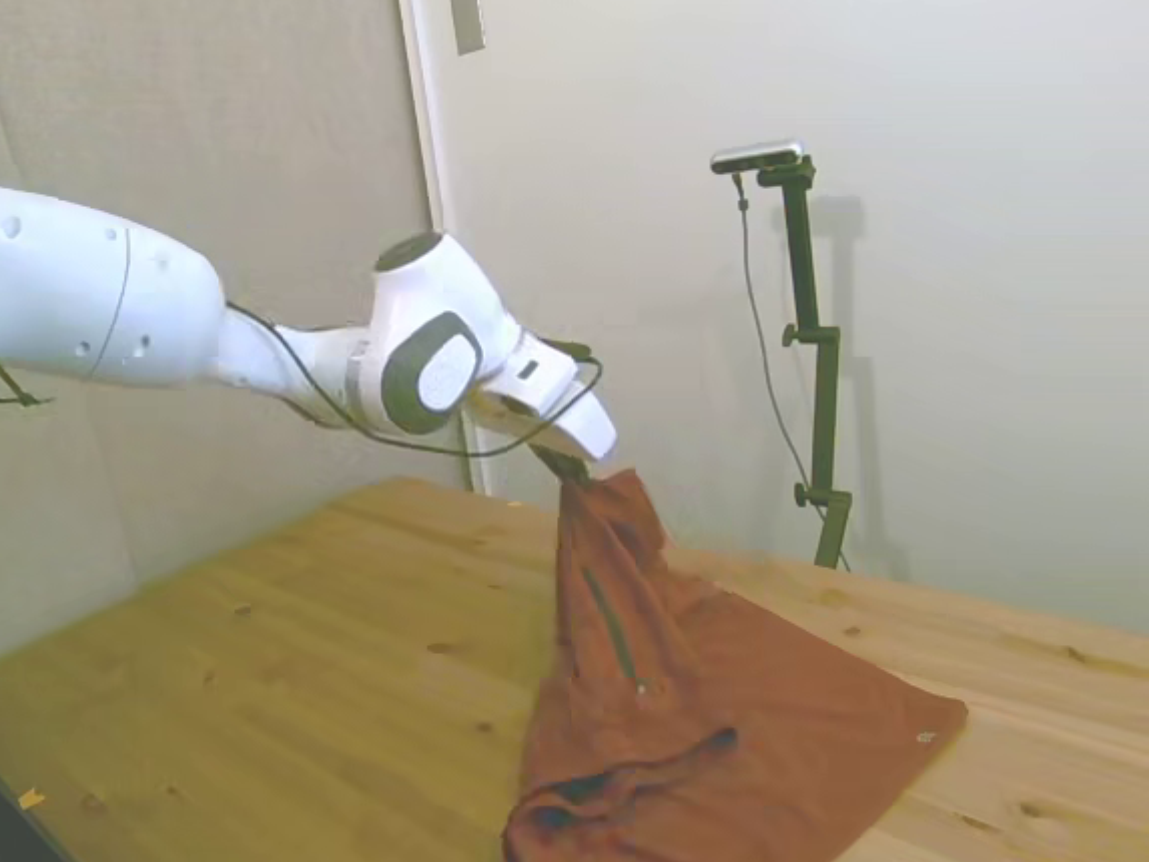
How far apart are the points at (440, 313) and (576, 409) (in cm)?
15.6
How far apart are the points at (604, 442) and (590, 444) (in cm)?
1.7
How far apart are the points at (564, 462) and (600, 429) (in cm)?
10.3
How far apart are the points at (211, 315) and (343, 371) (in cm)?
17.4
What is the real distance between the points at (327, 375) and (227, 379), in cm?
8.5
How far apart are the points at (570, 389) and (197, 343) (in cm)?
34.2
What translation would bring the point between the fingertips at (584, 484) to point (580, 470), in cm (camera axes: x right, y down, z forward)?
-0.7, -1.8, -2.6
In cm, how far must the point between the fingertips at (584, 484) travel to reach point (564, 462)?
6.3
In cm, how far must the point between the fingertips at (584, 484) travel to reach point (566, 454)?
6.9
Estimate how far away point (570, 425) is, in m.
0.730
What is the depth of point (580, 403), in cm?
73.5
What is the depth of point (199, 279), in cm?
51.6
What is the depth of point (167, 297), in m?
0.496
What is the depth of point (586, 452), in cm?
75.5
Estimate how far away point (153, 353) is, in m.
0.501
